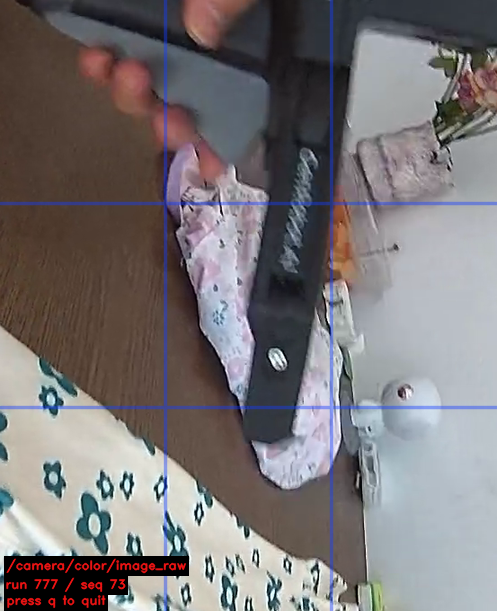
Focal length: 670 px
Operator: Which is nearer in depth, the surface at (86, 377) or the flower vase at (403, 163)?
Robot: the surface at (86, 377)
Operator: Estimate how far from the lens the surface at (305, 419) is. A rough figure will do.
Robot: 54 centimeters
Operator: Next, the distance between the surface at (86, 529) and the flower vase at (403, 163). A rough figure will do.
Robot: 100 centimeters
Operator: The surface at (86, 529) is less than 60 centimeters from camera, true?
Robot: yes
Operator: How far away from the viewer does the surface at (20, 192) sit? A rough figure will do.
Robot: 33 centimeters
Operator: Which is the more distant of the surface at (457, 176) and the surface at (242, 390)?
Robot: the surface at (457, 176)
